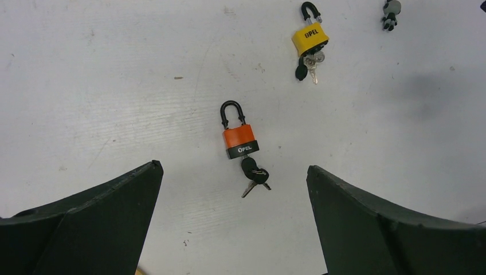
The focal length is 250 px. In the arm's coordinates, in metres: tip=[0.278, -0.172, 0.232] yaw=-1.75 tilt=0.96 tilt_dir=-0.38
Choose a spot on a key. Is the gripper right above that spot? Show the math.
Key: pixel (309, 61)
Going straight down, the gripper lands at: (199, 159)
Offset right in the image ≈ 0.176 m
Offset up in the image ≈ 0.159 m
Image right, in the arm's axes = (cos(yaw), sin(yaw)) = (cos(-1.75), sin(-1.75)) = (-0.178, -0.984)
Image up, in the arm's axes = (-sin(yaw), cos(yaw)) = (0.984, -0.178)
Move = offset right · image right + offset up · image up = 0.176 · (-0.178, -0.984) + 0.159 · (0.984, -0.178) = (0.125, -0.201) m
New position = tip + move = (0.278, -0.172) + (0.125, -0.201) = (0.403, -0.373) m
Length of the move = √(0.125² + (-0.201)²) = 0.237 m
Lined up (within 0.02 m)? 0.237 ≥ 0.02, so no
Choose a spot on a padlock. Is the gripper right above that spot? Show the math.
Padlock: pixel (242, 144)
Going straight down, the gripper lands at: (199, 159)
Offset right in the image ≈ 0.058 m
Offset up in the image ≈ 0.021 m
Image right, in the arm's axes = (cos(yaw), sin(yaw)) = (cos(-1.75), sin(-1.75)) = (-0.178, -0.984)
Image up, in the arm's axes = (-sin(yaw), cos(yaw)) = (0.984, -0.178)
Move = offset right · image right + offset up · image up = 0.058 · (-0.178, -0.984) + 0.021 · (0.984, -0.178) = (0.010, -0.061) m
New position = tip + move = (0.278, -0.172) + (0.010, -0.061) = (0.288, -0.233) m
Length of the move = √(0.010² + (-0.061)²) = 0.062 m
Lined up (within 0.02 m)? 0.062 ≥ 0.02, so no
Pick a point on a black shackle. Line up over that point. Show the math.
Black shackle: pixel (230, 102)
Going straight down, the gripper lands at: (199, 159)
Offset right in the image ≈ 0.044 m
Offset up in the image ≈ 0.083 m
Image right, in the arm's axes = (cos(yaw), sin(yaw)) = (cos(-1.75), sin(-1.75)) = (-0.178, -0.984)
Image up, in the arm's axes = (-sin(yaw), cos(yaw)) = (0.984, -0.178)
Move = offset right · image right + offset up · image up = 0.044 · (-0.178, -0.984) + 0.083 · (0.984, -0.178) = (0.074, -0.058) m
New position = tip + move = (0.278, -0.172) + (0.074, -0.058) = (0.352, -0.230) m
Length of the move = √(0.074² + (-0.058)²) = 0.094 m
Already lined up (within 0.02 m)? 0.094 ≥ 0.02, so no
